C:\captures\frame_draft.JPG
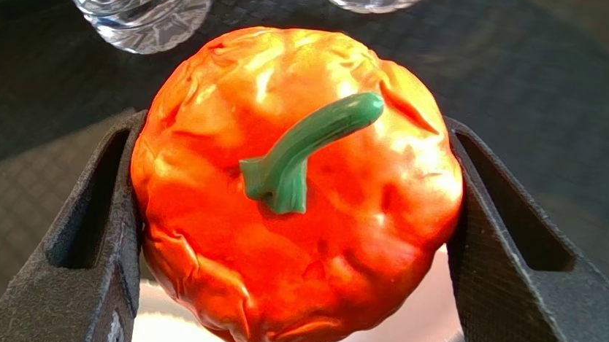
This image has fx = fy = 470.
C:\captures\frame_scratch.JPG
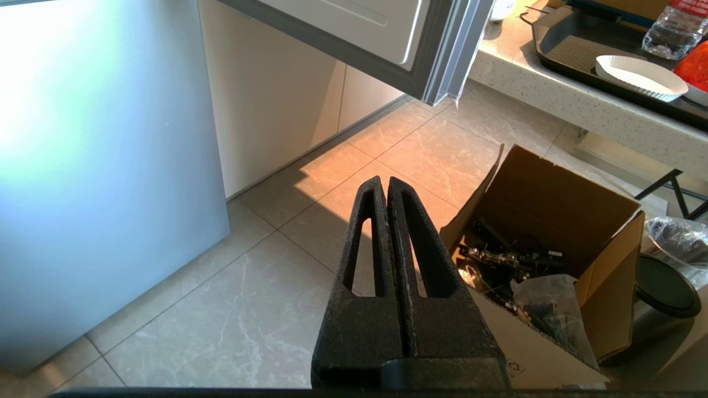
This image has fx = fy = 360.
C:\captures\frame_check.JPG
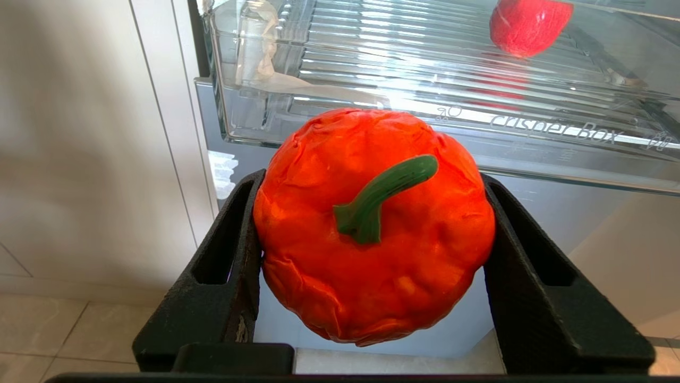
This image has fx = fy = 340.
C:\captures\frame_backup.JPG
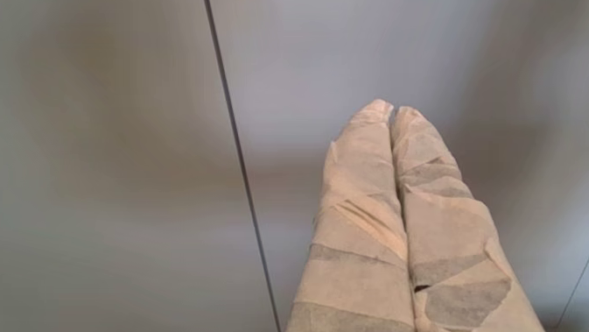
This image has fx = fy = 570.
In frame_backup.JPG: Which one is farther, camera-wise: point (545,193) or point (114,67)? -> Point (545,193).
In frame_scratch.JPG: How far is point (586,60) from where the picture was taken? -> 56.8 cm.
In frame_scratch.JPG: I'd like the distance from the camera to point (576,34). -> 65.0 cm.
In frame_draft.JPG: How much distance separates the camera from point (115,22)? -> 24.0 cm.
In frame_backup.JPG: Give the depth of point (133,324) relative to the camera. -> 87.0 cm.
